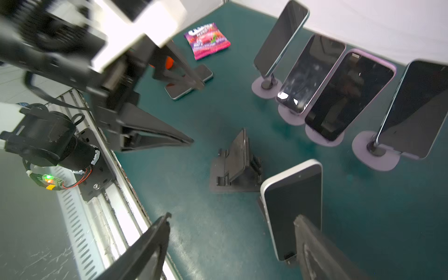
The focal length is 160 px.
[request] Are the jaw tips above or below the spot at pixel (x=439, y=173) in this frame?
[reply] The jaw tips appear below the spot at pixel (x=439, y=173) in the frame.
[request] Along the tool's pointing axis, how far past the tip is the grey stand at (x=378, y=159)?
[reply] Close to 20.3 cm.
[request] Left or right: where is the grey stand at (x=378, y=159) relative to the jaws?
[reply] It's right for the grey stand at (x=378, y=159).
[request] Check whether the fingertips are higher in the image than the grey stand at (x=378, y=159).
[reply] No.
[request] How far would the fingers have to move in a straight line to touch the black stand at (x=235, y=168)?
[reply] My estimate: 15.4 cm.
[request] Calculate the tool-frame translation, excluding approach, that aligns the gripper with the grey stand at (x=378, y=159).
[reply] Move the gripper 30.3 cm right and 9.9 cm down.
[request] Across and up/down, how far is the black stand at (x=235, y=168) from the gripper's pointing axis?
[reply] It's 0.8 cm right and 6.8 cm down.
